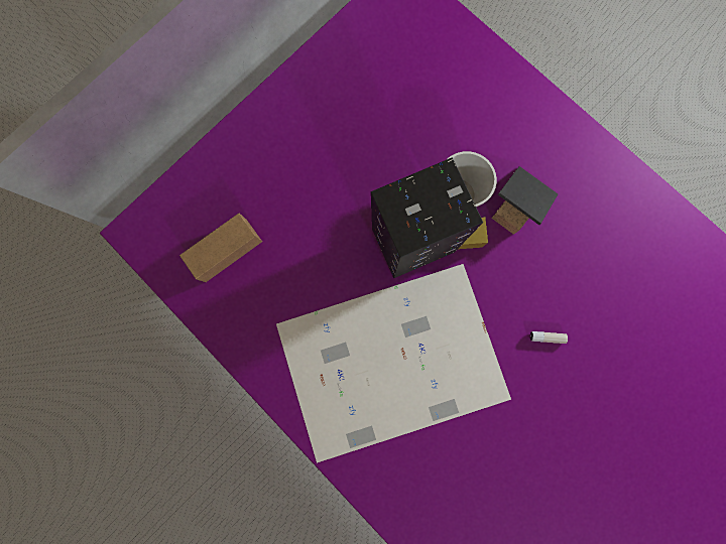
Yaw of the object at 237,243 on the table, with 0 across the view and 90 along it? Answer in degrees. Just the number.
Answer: 36
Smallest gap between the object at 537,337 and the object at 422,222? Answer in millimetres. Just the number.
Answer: 161
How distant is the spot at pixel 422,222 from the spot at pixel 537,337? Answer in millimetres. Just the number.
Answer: 287
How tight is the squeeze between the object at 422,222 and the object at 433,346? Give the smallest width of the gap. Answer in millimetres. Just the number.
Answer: 11
